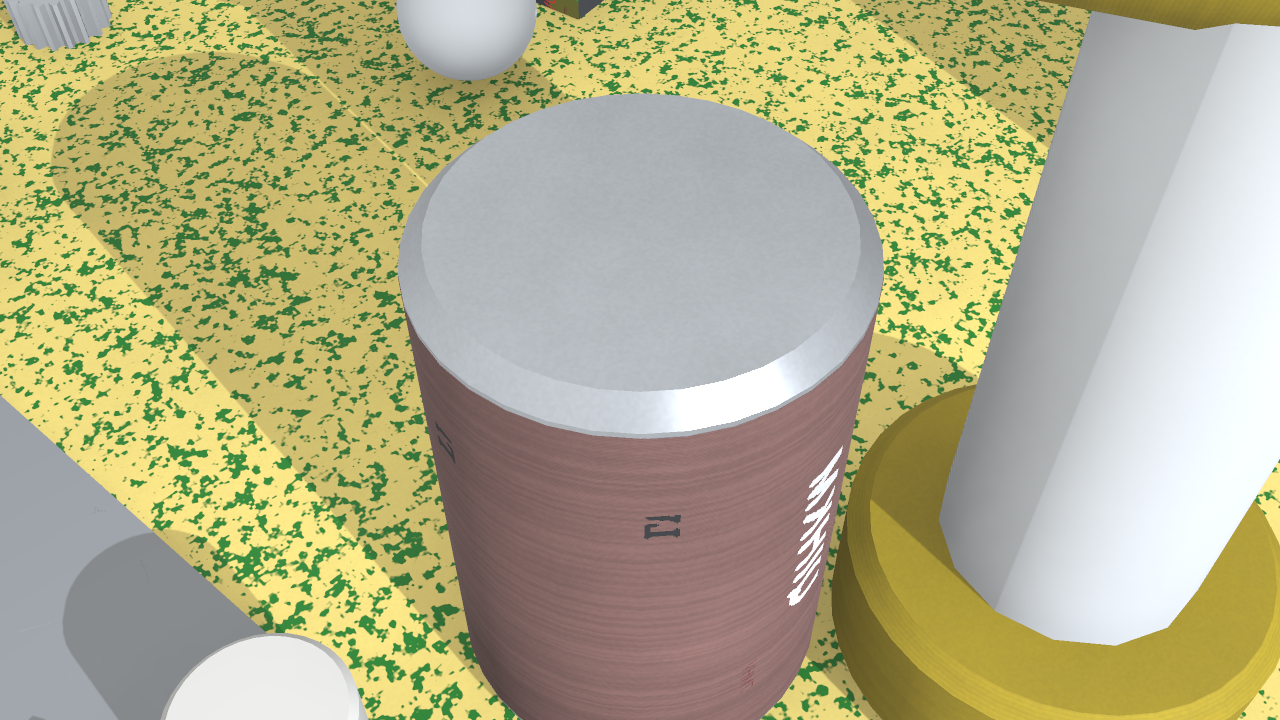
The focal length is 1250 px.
how about the spot at (717, 670), is it farther than 6.3 inches from the camera
A) Yes B) No
Answer: A
Distance of the can located at (640, 398) from camera < 4 inches?
A) No B) Yes
Answer: A
Okay, the spot at (989, 41) versus the spot at (555, 442): which one's closer to the camera?
A) the spot at (555, 442) B) the spot at (989, 41)
Answer: A
Where along the depth axis is the spot at (489, 529), counting from the camera?
A) 7.9 inches B) 15.3 inches
Answer: A
How far back from the lens is the spot at (615, 167)?
A) 12.8 inches B) 7.8 inches C) 2.9 inches D) 4.8 inches
Answer: B
need distance the spot at (615, 167) to the can located at (640, 398)
A) 1.9 inches B) 3.6 inches
Answer: A
At what distance from the camera does the spot at (874, 366) appear?
A) 45.3 inches B) 12.5 inches C) 23.8 inches
Answer: B
Guess how far the spot at (233, 475) is from the lens.
A) 11.6 inches B) 22.1 inches
Answer: A
